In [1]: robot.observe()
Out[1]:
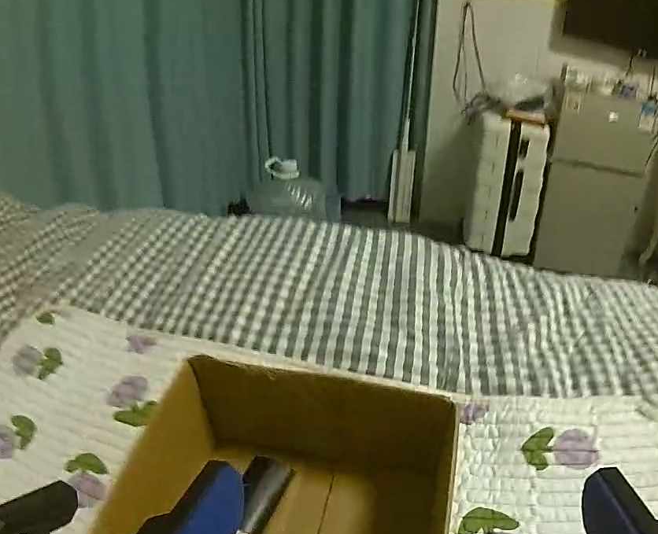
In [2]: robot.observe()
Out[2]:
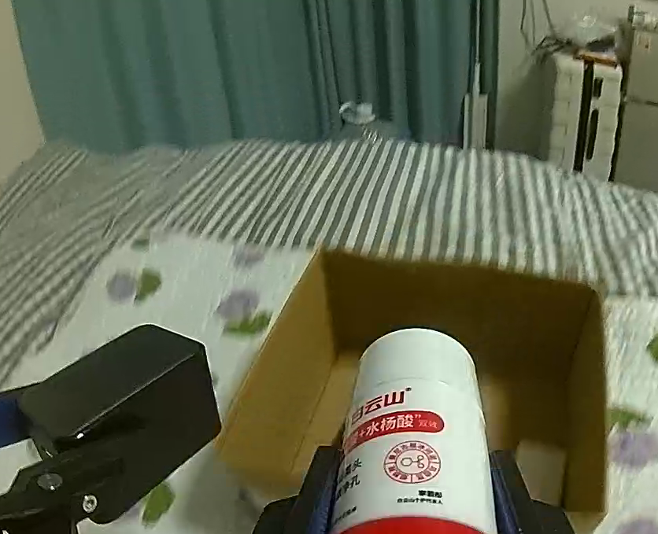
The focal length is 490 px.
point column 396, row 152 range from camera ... 0.687 m
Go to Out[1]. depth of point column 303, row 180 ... 1.857 m
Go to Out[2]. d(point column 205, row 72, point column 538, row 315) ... 1.579 m
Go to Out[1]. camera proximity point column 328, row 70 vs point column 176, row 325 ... point column 176, row 325
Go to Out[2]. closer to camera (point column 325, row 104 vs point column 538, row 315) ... point column 538, row 315
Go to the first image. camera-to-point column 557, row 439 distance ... 0.396 m
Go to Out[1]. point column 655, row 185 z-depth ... 1.864 m
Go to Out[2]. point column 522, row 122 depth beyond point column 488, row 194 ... 1.577 m
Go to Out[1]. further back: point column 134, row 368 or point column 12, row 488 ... point column 134, row 368
